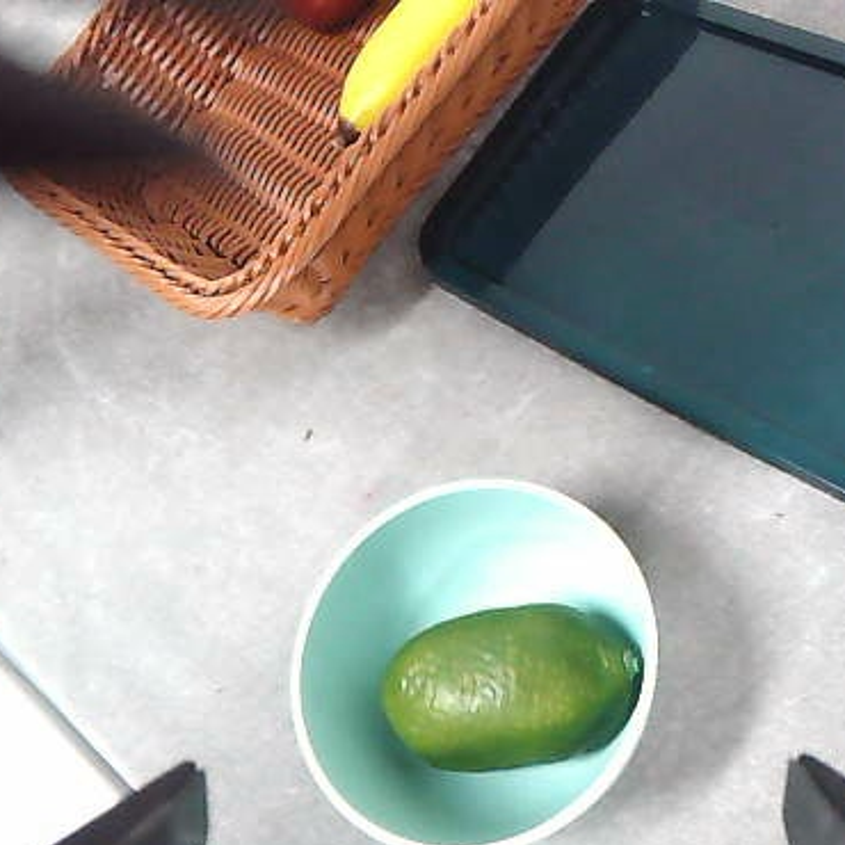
What's the end-to-end length of the olive-green avocado?
A) 6 centimetres
B) 4 centimetres
C) 3 centimetres
D) 8 centimetres
D) 8 centimetres

gripper aperture needed for the olive-green avocado?
A) 5 centimetres
B) 2 centimetres
A) 5 centimetres

Quick one: depth of the wicker basket?
A) 96 centimetres
B) 49 centimetres
C) 12 centimetres
D) 25 centimetres
B) 49 centimetres

Depth to the dark flat tray, please.
A) 38 centimetres
B) 72 centimetres
C) 138 centimetres
D) 20 centimetres
A) 38 centimetres

Which is farther out, the teal bowl or the banana?
A) the teal bowl
B) the banana
B) the banana

